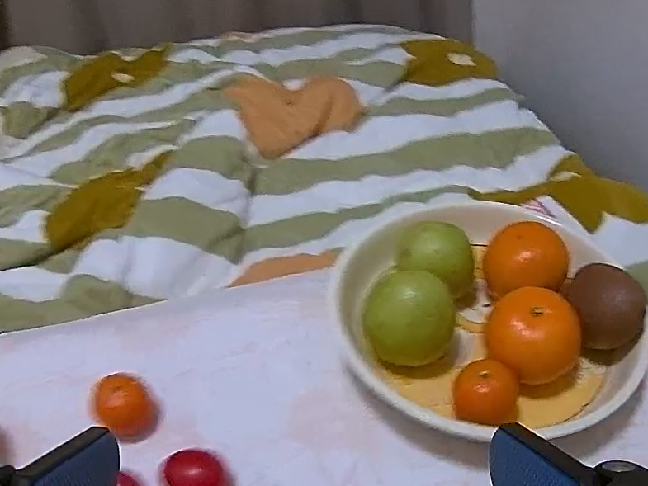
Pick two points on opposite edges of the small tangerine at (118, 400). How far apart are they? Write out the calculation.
True span ≈ 4.3 cm
Edge pixels: (95, 383), (155, 428)
Apparent span = √((155 - 95)² + (428 - 383)²) = 75 px
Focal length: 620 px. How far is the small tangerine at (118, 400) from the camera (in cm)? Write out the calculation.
Depth = focal length × true span / apparent span = 620 × 4.3 / 75 = 35.5 cm
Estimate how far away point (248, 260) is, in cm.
72.7
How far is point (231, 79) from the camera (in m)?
1.020
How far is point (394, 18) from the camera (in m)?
1.465
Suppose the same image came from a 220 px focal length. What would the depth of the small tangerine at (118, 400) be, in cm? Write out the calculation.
Depth = focal length × true span / apparent span = 220 × 4.3 / 75 = 12.6 cm
